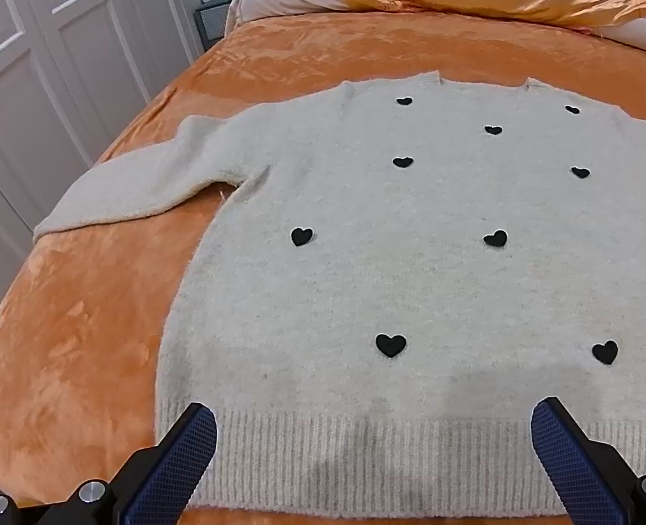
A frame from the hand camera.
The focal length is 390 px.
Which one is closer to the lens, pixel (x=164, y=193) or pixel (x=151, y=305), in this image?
pixel (x=151, y=305)
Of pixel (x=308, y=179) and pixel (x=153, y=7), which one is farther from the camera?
pixel (x=153, y=7)
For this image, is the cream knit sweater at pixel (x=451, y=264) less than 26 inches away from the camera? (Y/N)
Y
